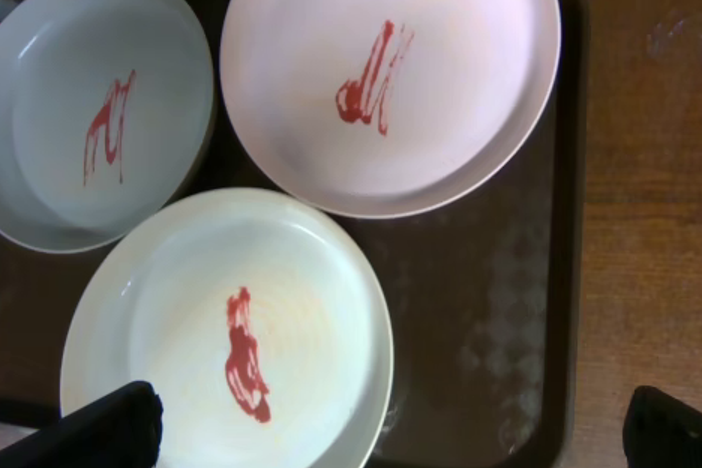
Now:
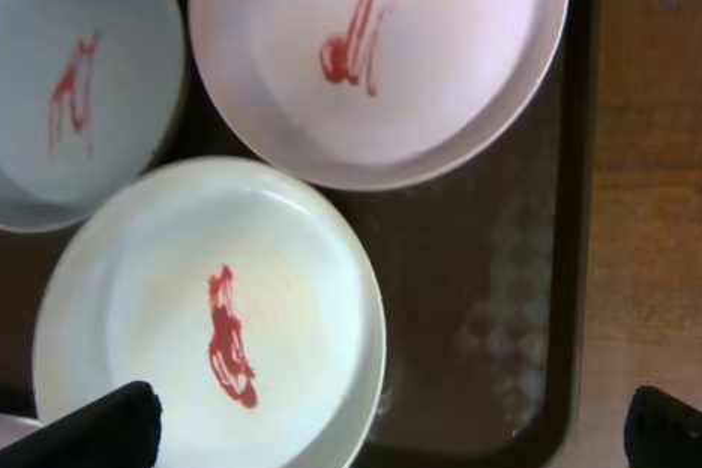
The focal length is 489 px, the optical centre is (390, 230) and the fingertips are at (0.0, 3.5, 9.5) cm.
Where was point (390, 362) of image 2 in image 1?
[397, 379]
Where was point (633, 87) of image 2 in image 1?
[620, 130]
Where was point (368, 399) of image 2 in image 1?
[375, 415]
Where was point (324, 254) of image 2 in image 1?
[336, 278]
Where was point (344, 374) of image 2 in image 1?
[353, 389]
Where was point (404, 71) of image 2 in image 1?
[412, 112]
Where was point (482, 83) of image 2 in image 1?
[483, 123]
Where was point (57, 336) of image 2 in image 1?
[84, 353]
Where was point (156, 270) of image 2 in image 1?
[178, 291]
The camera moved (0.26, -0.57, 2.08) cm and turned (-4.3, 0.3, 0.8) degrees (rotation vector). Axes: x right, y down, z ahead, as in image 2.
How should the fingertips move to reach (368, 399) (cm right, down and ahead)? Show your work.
Match in image 1: (375, 415)
Lens distortion: small
Corrected for the turn = (375, 415) rotated by (4.3, -0.3, -0.8) degrees = (375, 374)
Shift in y = 374 - 399 = -25 px
Pixels from centre = 374 - 230 = 144 px
Depth = (focal length × move down - pixels from centre × move ahead) / shift = (489 × (-0.57) - 144 × 2.08) / (-25) = (-278.73 - 299.52) / (-25) = -578.25 / (-25) = 23.1 cm
Right of the camera = (x - centre x) × depth / focal length = (368 - 390) × 23.1 / 489 = -1.0 cm
Down from the camera = (y - centre y) × depth / focal length = (399 - 230) × 23.1 / 489 = 8.0 cm
Offset = (right, down, depth) - fingertips = (-1.0, 8.0, 23.1) - (0.0, 3.5, 9.5) = (-1.0, 4.5, 13.6) cm
Between the fingers? no
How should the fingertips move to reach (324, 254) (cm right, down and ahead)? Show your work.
Match in image 1: (336, 278)
Lens distortion: small
Corrected for the turn = (336, 278) rotated by (4.3, -0.3, -0.8) degrees = (334, 242)
Shift in y = 242 - 254 = -12 px
Pixels from centre = 242 - 230 = 12 px
Depth = (focal length × move down - pixels from centre × move ahead) / shift = (489 × (-0.57) - 12 × 2.08) / (-12) = (-278.73 - 24.96) / (-12) = -303.69 / (-12) = 25.3 cm
Right of the camera = (x - centre x) × depth / focal length = (324 - 390) × 25.3 / 489 = -3.4 cm
Down from the camera = (y - centre y) × depth / focal length = (254 - 230) × 25.3 / 489 = 1.2 cm
Offset = (right, down, depth) - fingertips = (-3.4, 1.2, 25.3) - (0.0, 3.5, 9.5) = (-3.4, -2.3, 15.8) cm
Between the fingers? no
